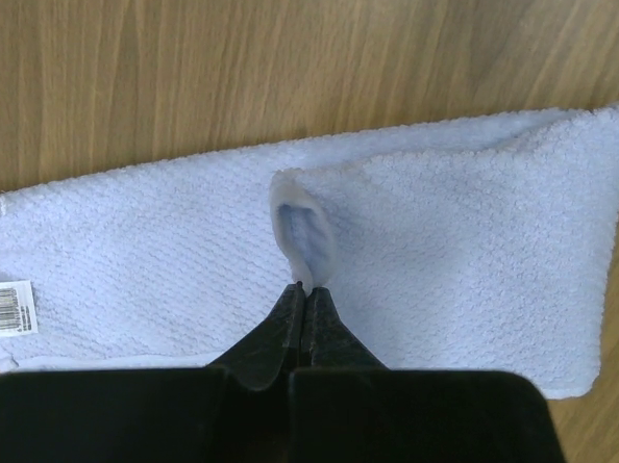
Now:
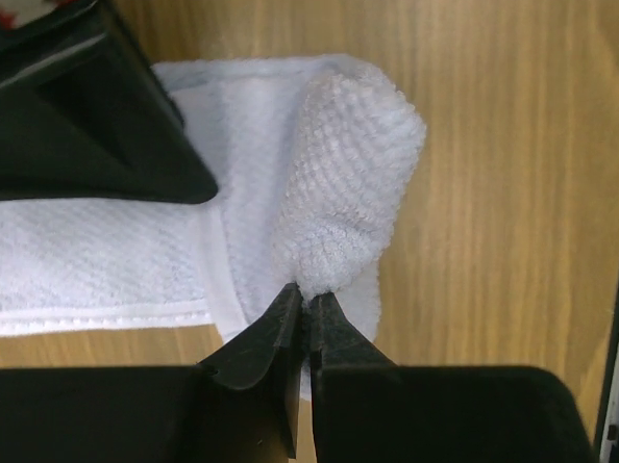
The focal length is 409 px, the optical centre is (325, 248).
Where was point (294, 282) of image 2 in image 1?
moved
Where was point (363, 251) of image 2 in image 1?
moved
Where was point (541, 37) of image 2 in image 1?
out of view
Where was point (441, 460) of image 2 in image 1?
on the gripper
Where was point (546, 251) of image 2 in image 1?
out of view
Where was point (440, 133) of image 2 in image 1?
out of view
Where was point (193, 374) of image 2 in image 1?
on the gripper
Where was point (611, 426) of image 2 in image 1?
out of view
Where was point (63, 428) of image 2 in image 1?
on the gripper
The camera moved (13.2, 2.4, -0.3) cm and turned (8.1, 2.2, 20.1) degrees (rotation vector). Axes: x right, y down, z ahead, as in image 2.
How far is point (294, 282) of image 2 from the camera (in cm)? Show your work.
Same point in image 1: it moved, so can't triangulate
Depth by eye ≈ 14.6 cm
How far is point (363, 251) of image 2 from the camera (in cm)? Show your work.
Same point in image 1: it moved, so can't triangulate
Depth by eye ≈ 14.4 cm
